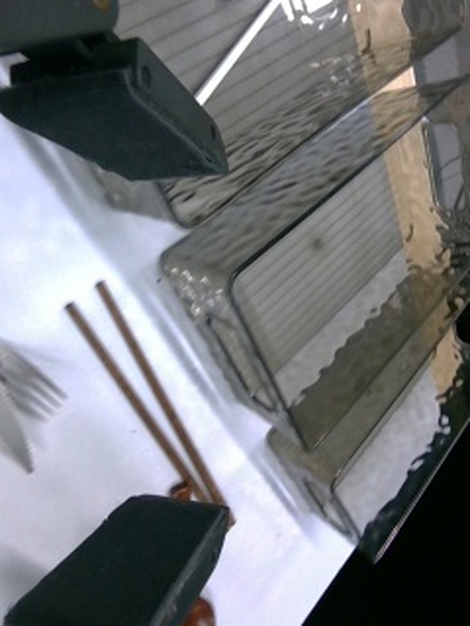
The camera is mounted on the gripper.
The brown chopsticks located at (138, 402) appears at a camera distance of 28.4 cm.
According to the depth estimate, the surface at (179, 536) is 8.3 cm from the camera.
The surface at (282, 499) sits 41.8 cm from the camera.
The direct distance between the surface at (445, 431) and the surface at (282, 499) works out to 20.0 cm.
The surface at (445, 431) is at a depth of 46.9 cm.
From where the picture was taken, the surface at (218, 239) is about 25.1 cm away.
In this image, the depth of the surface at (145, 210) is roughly 20.6 cm.
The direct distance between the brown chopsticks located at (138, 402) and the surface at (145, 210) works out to 13.6 cm.
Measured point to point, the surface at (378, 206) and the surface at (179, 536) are 37.0 cm apart.
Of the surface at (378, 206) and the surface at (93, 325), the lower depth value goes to the surface at (93, 325).
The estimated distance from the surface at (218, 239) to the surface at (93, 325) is 9.1 cm.
